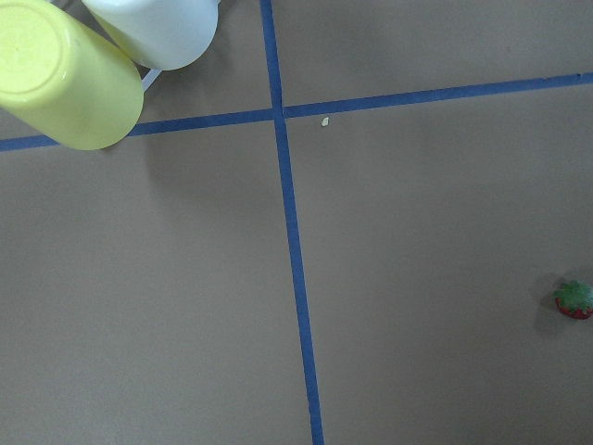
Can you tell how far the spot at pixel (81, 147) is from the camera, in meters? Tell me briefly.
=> The spot at pixel (81, 147) sits about 0.284 m away.
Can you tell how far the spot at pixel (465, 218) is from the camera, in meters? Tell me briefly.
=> The spot at pixel (465, 218) sits about 0.374 m away.
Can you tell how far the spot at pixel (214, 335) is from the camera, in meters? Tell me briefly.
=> The spot at pixel (214, 335) sits about 0.370 m away.
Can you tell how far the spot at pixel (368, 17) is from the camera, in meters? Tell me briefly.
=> The spot at pixel (368, 17) sits about 0.368 m away.
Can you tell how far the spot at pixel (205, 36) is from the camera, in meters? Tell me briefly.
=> The spot at pixel (205, 36) sits about 0.278 m away.
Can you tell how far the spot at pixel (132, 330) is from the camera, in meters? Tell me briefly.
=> The spot at pixel (132, 330) sits about 0.368 m away.
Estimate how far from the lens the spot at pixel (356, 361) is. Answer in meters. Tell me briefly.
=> Maybe 0.374 m.
